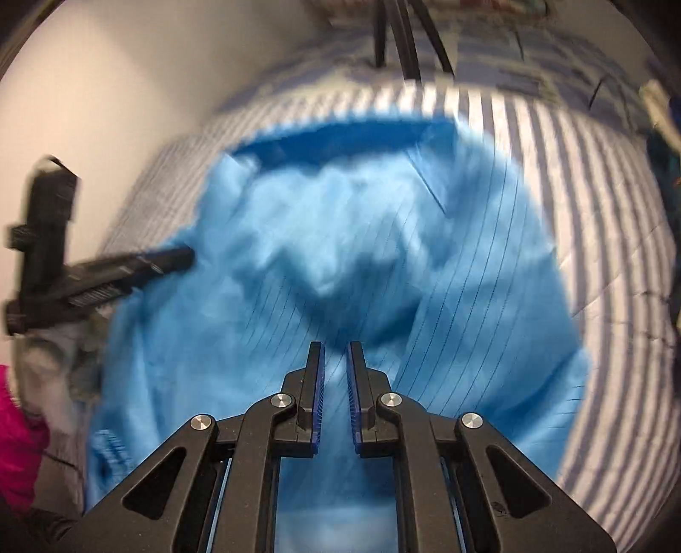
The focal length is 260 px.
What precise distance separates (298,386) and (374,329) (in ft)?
0.146

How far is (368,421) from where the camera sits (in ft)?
0.234

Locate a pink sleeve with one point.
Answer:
(17, 430)

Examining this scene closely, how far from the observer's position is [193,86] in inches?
15.75

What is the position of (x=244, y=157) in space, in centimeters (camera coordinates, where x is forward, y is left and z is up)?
(18.6, 7.4, 10.1)

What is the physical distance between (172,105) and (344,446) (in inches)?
24.95

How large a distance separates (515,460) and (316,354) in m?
0.084

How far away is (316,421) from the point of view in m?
0.074

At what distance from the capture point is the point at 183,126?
1.402ft

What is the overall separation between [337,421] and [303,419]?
0.033 meters

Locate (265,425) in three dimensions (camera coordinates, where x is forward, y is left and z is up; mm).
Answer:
(65, 20, -41)

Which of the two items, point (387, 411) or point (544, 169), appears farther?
point (544, 169)

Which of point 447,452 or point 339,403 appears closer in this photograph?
point 447,452

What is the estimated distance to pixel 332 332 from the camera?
0.397 ft

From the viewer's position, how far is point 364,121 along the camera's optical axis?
14.6 centimetres

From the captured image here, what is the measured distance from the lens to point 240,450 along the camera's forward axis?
55 mm

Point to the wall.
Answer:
[107,85]

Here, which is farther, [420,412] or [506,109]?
[506,109]

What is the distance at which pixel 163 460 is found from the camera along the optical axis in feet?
0.152
